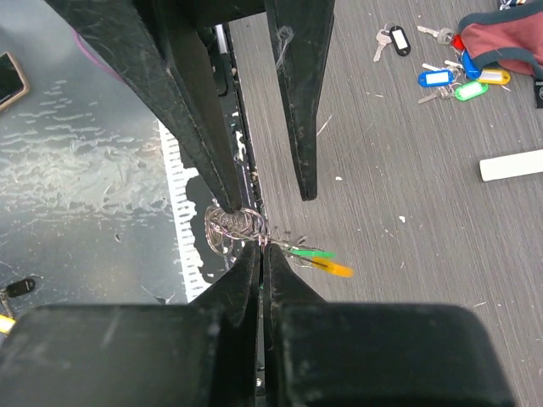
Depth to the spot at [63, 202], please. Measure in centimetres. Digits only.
52.4
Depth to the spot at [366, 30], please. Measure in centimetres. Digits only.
50.2
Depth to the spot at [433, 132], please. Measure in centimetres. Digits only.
47.7
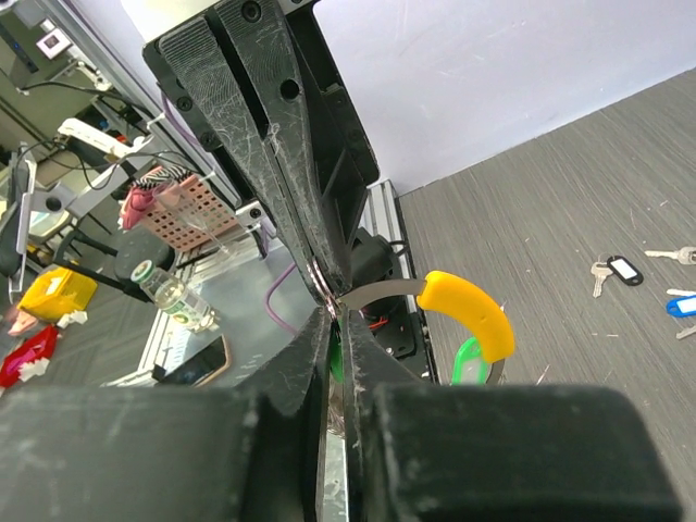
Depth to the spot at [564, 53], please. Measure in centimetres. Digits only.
69.8
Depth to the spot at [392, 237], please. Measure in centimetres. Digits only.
74.6
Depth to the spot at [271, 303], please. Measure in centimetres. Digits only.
79.4
